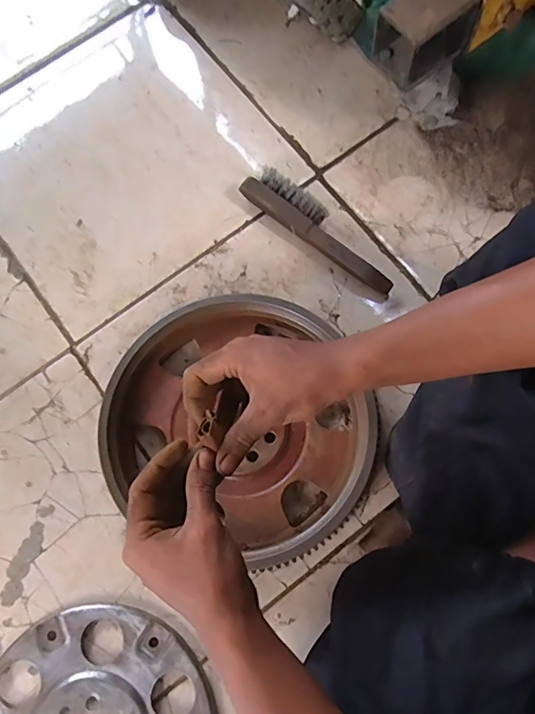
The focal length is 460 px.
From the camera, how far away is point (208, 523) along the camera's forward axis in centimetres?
32.0

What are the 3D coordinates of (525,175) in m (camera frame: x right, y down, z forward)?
(0.357, -0.247, 0.643)

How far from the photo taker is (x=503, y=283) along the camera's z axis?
1.082ft

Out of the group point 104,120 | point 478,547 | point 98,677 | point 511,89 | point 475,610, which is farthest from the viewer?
point 104,120

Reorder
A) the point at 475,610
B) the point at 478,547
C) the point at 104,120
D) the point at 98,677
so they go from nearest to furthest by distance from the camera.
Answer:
the point at 475,610 → the point at 478,547 → the point at 98,677 → the point at 104,120

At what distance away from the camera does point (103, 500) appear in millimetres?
563

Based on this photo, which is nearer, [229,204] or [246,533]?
[246,533]

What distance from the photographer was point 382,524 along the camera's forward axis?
1.671 ft

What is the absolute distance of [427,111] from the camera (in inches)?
24.93

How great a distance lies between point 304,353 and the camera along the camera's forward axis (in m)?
0.360

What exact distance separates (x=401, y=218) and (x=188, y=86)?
0.360 metres

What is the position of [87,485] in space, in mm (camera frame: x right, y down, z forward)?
(-218, 159, 570)

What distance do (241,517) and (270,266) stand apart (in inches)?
12.82

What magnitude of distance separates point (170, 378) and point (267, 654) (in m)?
0.353

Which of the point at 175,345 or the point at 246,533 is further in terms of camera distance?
the point at 175,345

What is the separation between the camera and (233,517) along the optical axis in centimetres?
51.9

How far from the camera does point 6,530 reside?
0.564 meters

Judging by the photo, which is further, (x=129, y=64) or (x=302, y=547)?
(x=129, y=64)

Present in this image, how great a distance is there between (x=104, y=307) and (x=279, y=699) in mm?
510

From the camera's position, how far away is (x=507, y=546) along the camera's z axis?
1.328 ft

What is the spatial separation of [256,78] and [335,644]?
0.737m

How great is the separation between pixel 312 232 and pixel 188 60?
1.103 ft

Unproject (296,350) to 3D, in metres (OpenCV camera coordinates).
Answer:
(0.023, -0.004, 0.363)
